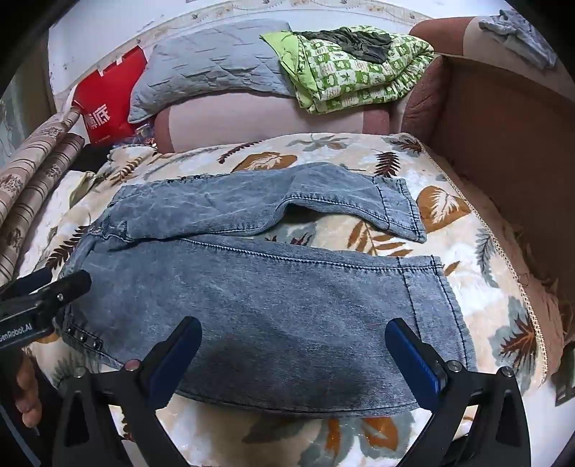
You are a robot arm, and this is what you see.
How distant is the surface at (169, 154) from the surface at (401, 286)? roughly 71.3 cm
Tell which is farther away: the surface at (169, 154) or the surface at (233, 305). the surface at (169, 154)
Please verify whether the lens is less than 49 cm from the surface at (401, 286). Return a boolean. True
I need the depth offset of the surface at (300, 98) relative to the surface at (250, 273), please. It's 24.8 cm farther away.
